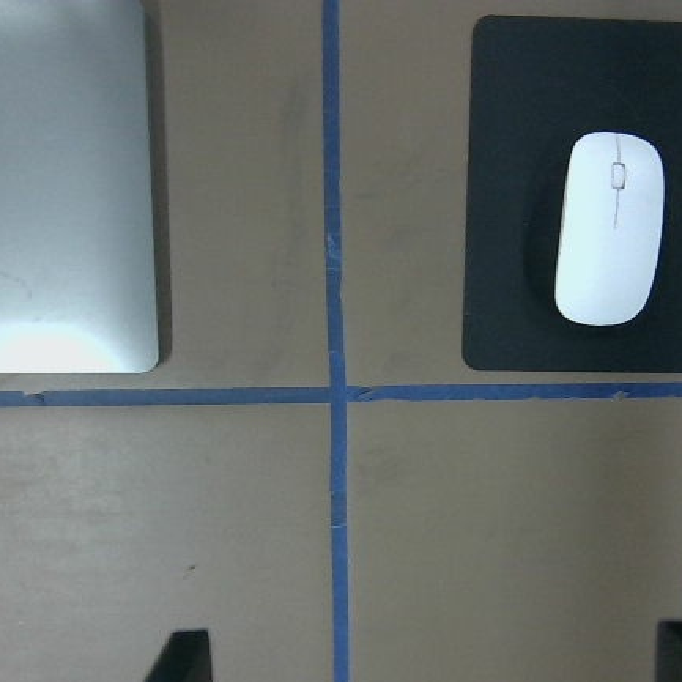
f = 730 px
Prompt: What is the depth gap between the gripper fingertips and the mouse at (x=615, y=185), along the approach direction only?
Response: Still 27.7 centimetres.

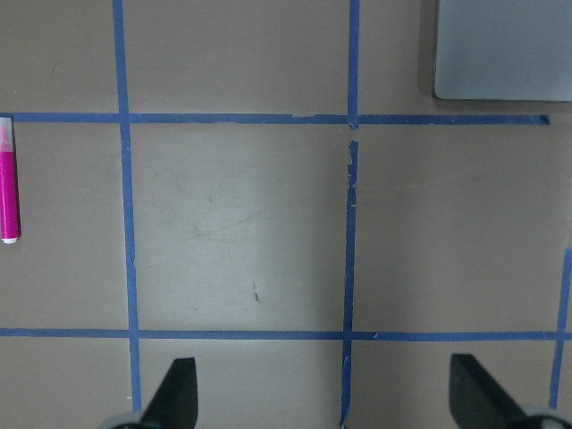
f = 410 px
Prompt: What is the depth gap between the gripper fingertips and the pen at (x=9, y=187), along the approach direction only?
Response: Still 28.2 centimetres.

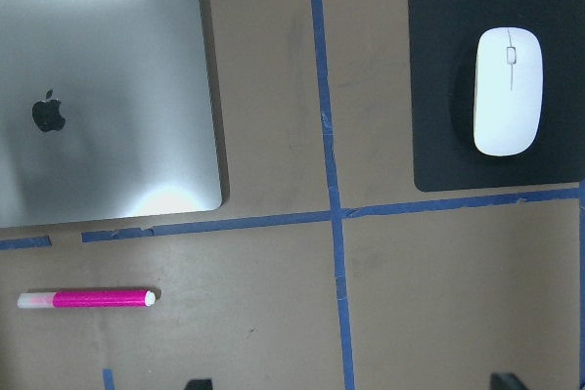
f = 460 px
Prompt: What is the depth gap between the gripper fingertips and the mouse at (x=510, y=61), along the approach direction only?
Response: Still 25.5 centimetres.

